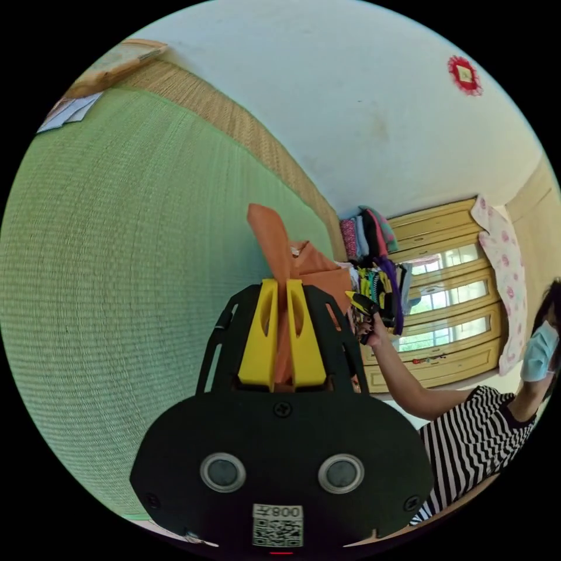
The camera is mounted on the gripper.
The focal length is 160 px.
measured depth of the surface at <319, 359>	7.0 centimetres
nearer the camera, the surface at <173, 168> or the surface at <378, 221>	the surface at <173, 168>
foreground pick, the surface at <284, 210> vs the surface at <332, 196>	the surface at <284, 210>
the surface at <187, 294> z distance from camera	23.2 centimetres
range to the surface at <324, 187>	113.1 centimetres
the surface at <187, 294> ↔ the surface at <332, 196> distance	140.0 centimetres
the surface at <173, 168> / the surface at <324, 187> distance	119.5 centimetres
